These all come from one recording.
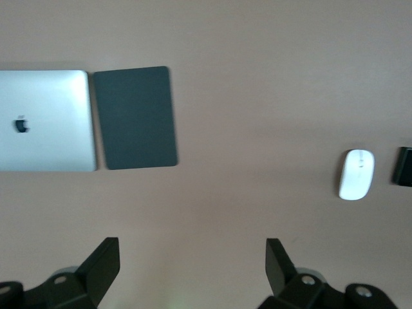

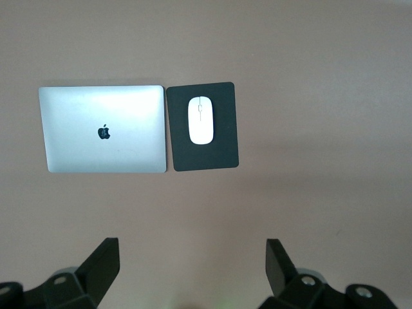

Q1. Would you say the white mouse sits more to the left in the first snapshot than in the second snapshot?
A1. No

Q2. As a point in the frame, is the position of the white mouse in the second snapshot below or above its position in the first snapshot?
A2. Above

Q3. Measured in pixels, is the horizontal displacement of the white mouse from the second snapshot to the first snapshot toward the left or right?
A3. Right

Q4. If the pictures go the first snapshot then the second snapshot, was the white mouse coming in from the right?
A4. Yes

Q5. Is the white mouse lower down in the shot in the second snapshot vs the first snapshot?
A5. No

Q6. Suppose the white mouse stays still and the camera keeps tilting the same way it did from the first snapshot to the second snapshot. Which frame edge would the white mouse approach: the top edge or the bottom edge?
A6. The top edge

